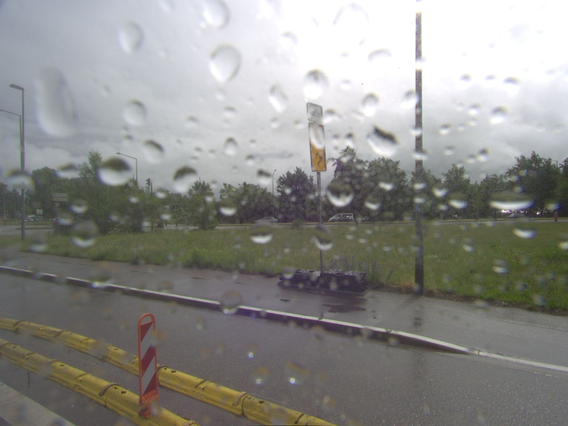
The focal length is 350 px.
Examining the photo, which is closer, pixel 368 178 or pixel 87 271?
pixel 87 271

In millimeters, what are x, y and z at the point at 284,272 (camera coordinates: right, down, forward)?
(16, 1197, 7241)

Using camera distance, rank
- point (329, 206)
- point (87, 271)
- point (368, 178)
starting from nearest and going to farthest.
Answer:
point (87, 271) < point (368, 178) < point (329, 206)

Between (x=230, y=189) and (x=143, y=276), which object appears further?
(x=230, y=189)

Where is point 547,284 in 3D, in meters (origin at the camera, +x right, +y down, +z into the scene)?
(4.86, 1.28, 6.34)

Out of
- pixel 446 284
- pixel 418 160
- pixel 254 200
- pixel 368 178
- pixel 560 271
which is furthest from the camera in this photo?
pixel 254 200

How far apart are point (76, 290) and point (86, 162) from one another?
2121 centimetres

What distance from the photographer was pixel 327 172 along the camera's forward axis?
277 inches

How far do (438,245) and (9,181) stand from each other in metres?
25.0

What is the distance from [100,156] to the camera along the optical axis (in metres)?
26.2

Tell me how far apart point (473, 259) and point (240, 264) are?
710 centimetres

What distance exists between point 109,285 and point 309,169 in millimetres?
5026

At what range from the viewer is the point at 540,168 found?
5074 centimetres

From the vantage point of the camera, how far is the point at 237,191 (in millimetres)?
71494

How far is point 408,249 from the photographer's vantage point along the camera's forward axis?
15171mm

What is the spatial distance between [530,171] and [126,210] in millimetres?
55588

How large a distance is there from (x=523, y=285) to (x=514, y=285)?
0.68 ft

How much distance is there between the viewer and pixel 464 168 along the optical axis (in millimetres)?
78879

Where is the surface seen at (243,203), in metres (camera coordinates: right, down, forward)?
(-7.91, -1.72, 68.53)

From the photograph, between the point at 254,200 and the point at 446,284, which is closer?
the point at 446,284

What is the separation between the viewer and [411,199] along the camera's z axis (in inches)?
3084

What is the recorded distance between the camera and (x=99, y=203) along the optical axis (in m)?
25.7

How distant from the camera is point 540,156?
51.2 metres
